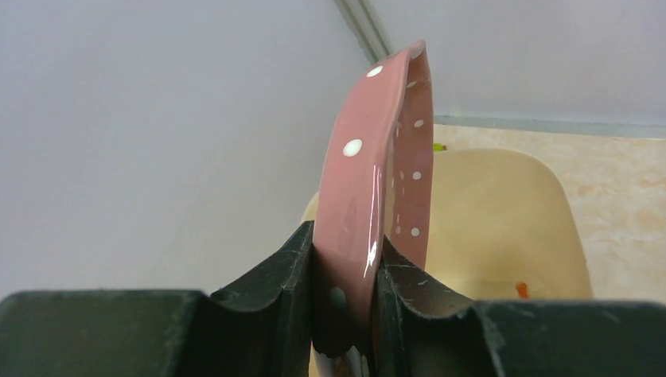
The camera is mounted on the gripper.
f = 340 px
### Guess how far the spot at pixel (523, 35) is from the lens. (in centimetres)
43.1cm.

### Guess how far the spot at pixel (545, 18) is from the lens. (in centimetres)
39.9cm.

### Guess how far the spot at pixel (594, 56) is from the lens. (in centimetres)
41.0cm.

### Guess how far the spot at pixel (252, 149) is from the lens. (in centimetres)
42.7cm.

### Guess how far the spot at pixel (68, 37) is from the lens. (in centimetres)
27.7cm.

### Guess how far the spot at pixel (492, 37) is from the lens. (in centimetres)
45.5cm.

